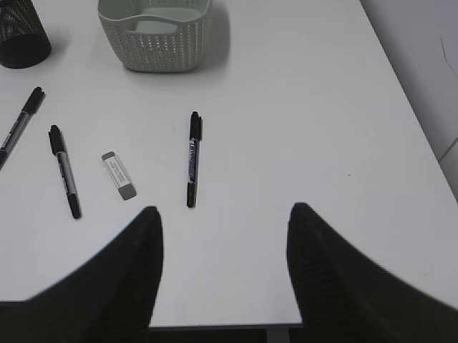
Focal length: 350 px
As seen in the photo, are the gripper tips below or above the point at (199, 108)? below
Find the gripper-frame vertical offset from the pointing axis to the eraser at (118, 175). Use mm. 105 millimeters down
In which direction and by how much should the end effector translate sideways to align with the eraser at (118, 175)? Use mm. 116 millimeters to the left
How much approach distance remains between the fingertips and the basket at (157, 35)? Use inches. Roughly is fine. ~15 inches
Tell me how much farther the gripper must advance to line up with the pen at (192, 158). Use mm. ~272 millimeters
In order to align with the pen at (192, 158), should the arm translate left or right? left
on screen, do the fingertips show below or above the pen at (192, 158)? below
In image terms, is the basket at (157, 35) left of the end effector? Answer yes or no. yes
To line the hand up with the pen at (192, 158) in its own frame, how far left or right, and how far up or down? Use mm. 35 millimeters to the left / 96 millimeters down
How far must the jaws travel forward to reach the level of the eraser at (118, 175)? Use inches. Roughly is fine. ~10 inches
